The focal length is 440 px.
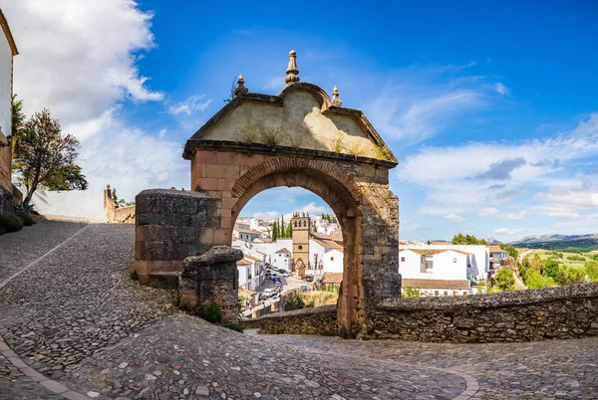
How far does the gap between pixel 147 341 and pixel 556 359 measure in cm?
515

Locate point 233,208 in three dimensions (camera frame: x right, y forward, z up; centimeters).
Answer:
(-129, 867, -17)

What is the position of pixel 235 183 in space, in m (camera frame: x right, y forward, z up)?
(-1.26, 8.69, 0.33)

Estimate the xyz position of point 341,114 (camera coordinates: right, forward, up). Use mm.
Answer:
(989, 10219, 1990)

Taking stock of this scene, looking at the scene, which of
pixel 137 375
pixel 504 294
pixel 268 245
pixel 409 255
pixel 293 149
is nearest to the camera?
pixel 137 375

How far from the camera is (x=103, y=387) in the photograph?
4023mm

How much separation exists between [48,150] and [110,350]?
2521cm

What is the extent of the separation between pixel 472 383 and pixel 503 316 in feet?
8.62

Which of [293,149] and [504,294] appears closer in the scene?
[504,294]

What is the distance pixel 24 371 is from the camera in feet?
13.8

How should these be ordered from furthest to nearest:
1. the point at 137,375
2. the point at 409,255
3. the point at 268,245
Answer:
1. the point at 268,245
2. the point at 409,255
3. the point at 137,375

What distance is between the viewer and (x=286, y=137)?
9.46m

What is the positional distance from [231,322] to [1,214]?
49.5 feet

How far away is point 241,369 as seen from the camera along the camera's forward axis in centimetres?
469

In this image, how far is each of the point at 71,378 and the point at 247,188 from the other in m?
5.33

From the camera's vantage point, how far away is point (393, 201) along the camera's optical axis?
34.2 ft

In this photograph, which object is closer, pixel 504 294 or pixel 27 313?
pixel 27 313

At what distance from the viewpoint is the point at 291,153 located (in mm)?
9281

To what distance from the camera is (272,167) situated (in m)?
9.11

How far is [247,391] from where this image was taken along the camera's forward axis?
420cm

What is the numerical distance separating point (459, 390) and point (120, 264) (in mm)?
7438

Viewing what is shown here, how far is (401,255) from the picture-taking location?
54469 mm

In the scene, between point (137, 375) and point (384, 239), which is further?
point (384, 239)
